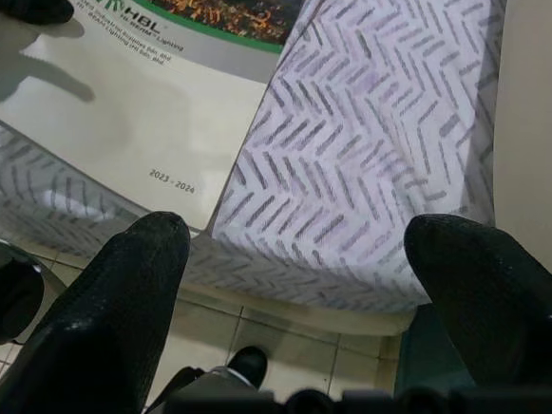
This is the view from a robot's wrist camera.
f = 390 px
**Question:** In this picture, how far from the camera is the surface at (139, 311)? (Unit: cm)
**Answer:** about 6.9 cm

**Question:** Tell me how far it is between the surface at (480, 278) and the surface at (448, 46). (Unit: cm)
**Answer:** about 32.7 cm

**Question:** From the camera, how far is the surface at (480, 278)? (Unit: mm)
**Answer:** about 73 mm

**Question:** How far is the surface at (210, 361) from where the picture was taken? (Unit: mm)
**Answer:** about 669 mm

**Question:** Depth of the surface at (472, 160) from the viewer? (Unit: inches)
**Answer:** about 11.9 in

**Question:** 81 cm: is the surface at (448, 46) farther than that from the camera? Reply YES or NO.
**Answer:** NO

